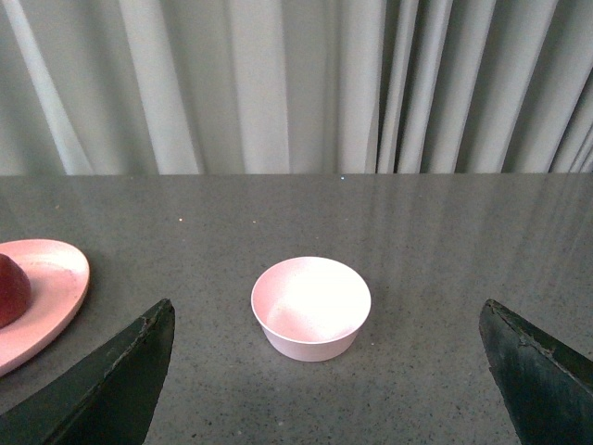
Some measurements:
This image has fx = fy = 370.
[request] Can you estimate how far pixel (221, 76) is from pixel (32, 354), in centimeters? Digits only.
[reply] 50.9
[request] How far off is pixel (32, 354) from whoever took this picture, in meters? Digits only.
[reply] 0.362
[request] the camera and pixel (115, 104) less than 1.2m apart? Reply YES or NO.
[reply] YES
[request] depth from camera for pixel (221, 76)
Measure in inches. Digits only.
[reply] 25.8
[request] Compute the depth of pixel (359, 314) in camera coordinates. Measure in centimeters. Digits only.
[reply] 38.9
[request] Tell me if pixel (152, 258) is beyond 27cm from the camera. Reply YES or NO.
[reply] YES
